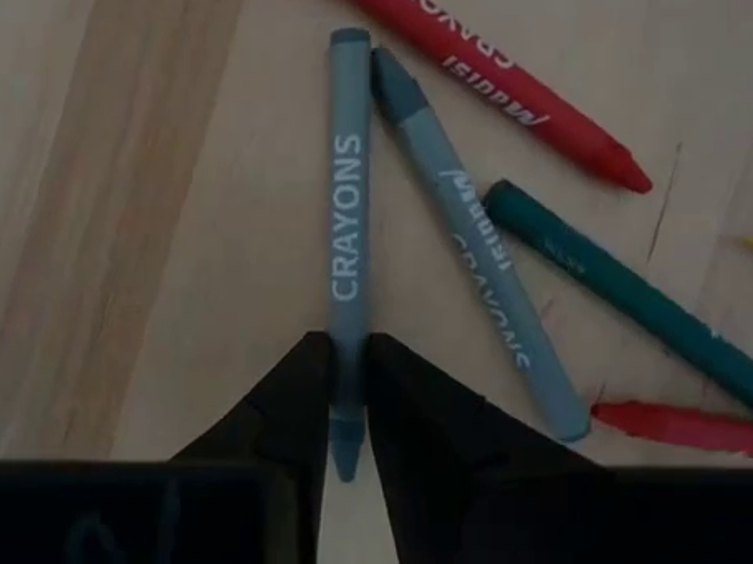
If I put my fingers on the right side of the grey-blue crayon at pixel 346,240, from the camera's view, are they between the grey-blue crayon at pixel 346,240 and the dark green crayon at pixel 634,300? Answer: yes
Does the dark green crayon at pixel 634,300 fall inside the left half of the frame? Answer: no
